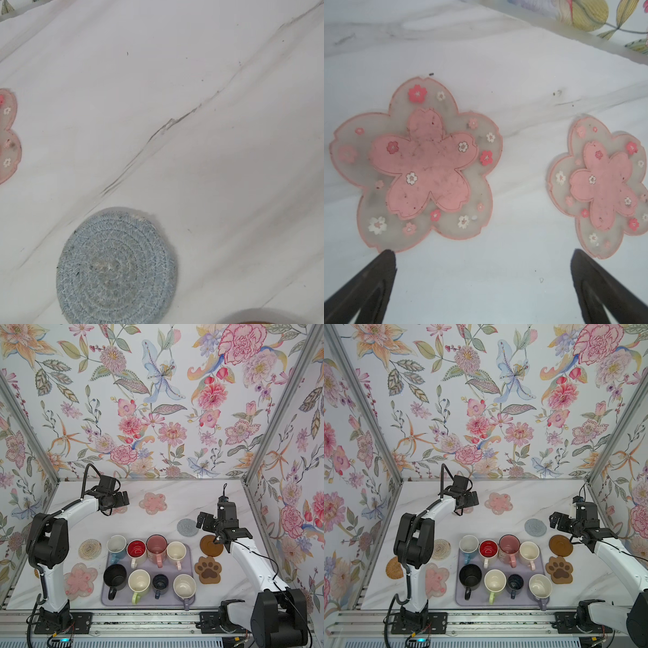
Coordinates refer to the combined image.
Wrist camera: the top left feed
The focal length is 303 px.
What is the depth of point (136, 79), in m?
0.318
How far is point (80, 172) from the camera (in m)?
0.302
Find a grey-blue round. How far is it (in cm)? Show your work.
Position in the image: (115, 275)
Opposite edges: (63, 315), (166, 239)
Apparent span = sqrt((166 - 63)**2 + (315 - 239)**2) = 128 px
Real span ~ 10.9 cm
Depth = focal length * real span / apparent span = 303 * 10.9 / 128 = 25.8 cm
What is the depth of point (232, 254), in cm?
24.0
